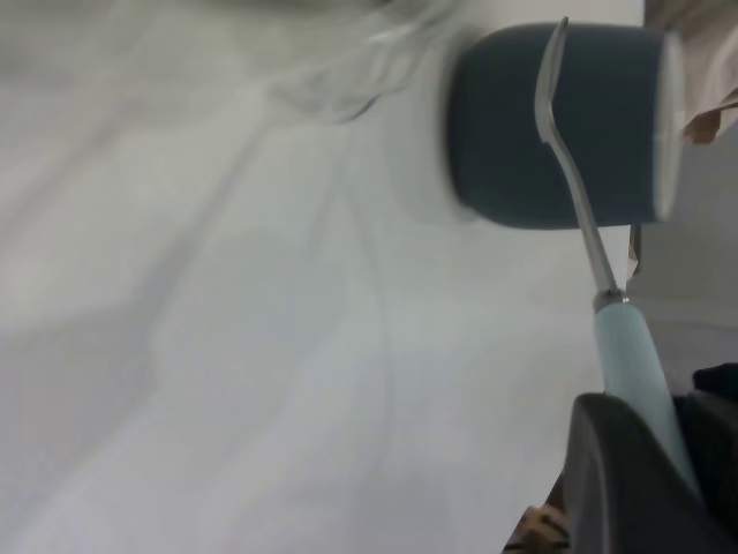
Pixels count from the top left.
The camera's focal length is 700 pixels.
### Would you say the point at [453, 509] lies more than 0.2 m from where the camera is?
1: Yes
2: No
1

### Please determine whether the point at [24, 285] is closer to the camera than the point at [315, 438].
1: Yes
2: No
1

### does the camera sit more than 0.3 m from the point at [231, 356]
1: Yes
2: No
2

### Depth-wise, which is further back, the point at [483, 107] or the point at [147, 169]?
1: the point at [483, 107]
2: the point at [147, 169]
1

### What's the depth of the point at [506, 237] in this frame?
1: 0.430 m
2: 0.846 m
1

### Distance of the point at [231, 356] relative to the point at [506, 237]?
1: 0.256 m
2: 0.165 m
1

